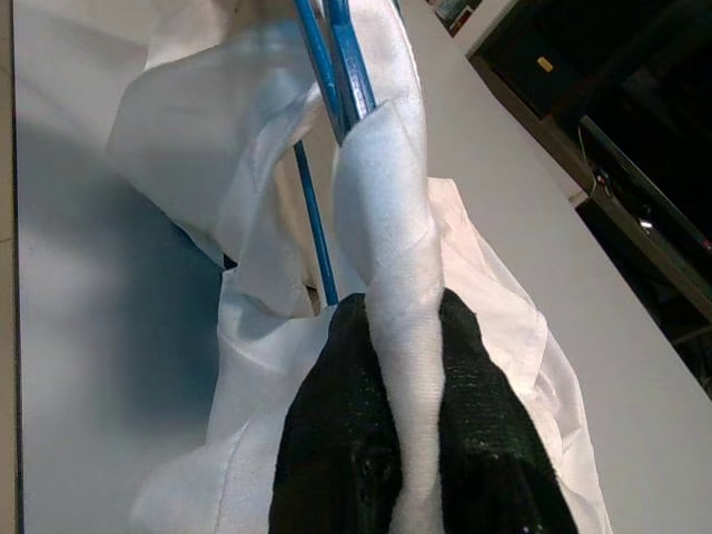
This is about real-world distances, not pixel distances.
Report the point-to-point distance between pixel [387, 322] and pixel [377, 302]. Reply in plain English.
approx 0.3 cm
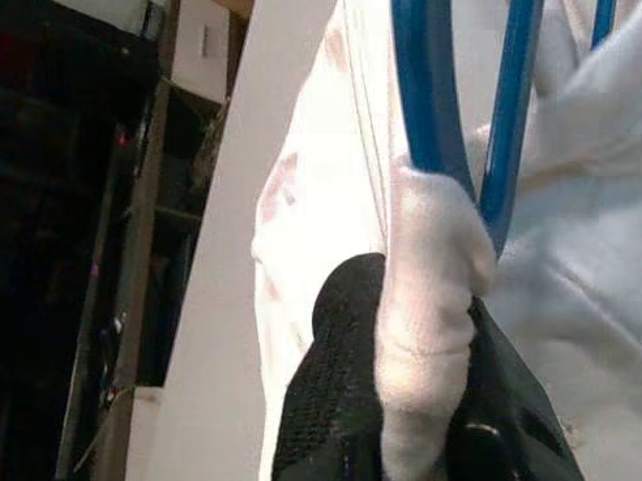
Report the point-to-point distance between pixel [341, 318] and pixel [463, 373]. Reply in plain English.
approx 1.9 cm
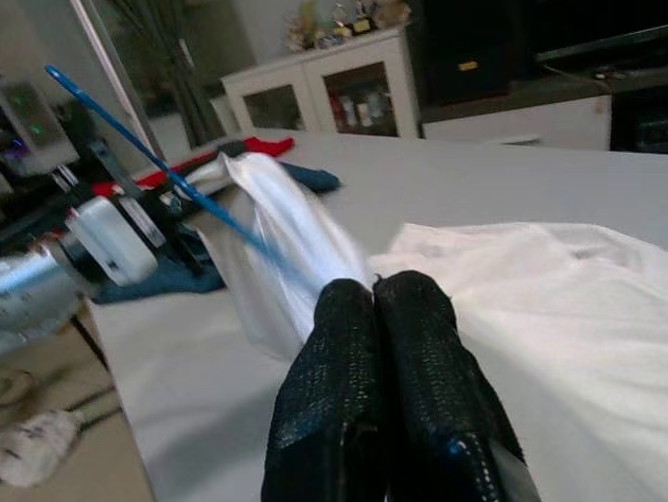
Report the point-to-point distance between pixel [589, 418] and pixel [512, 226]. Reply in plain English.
approx 26.6 cm
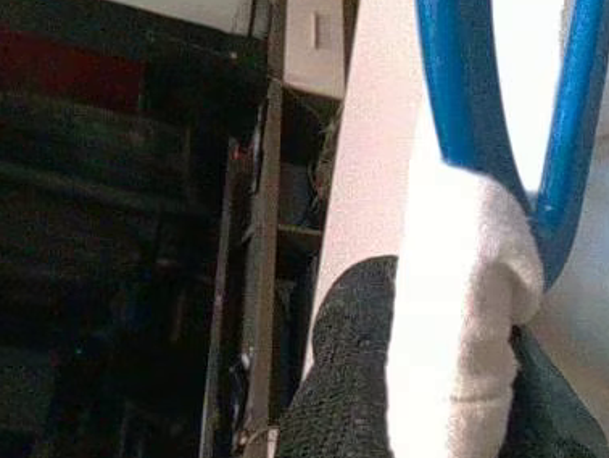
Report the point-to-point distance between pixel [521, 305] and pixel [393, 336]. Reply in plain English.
approx 1.3 cm
